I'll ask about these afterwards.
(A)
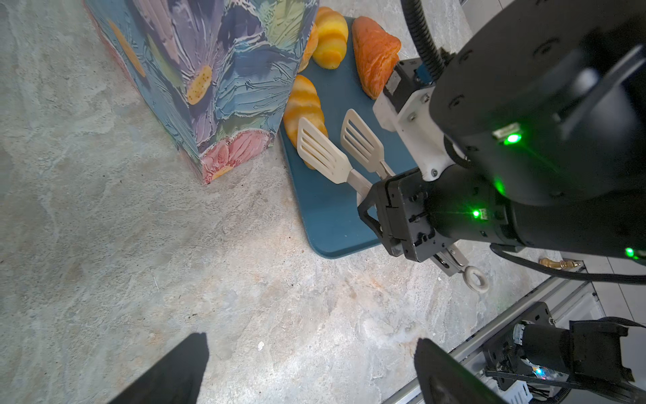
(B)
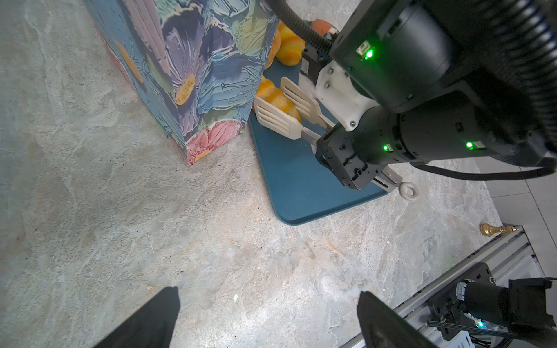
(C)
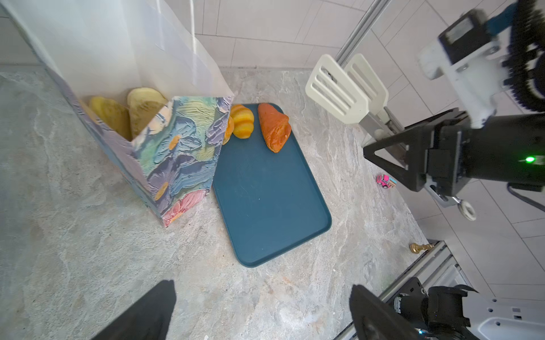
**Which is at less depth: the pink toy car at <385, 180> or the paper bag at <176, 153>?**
The paper bag sits closer.

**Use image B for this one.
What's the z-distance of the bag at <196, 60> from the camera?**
Somewhere near 14.5 centimetres.

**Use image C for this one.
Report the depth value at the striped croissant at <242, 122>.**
Depth: 47.3 centimetres.

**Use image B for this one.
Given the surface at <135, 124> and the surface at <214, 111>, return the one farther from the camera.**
The more distant is the surface at <135, 124>.

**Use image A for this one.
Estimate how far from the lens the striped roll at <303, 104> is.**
It's about 31.1 centimetres away.

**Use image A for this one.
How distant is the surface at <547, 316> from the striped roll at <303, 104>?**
Roughly 59.0 centimetres in a straight line.

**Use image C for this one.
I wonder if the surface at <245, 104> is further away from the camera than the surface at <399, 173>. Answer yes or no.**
yes

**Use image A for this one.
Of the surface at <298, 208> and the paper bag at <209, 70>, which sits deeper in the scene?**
The surface at <298, 208> lies farther out.

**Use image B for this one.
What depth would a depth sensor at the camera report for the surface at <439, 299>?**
38.0 centimetres, roughly.

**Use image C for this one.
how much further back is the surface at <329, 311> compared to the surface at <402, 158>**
Roughly 18.3 centimetres farther from the camera.

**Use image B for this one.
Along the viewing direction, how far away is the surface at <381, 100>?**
That's 13.1 centimetres.

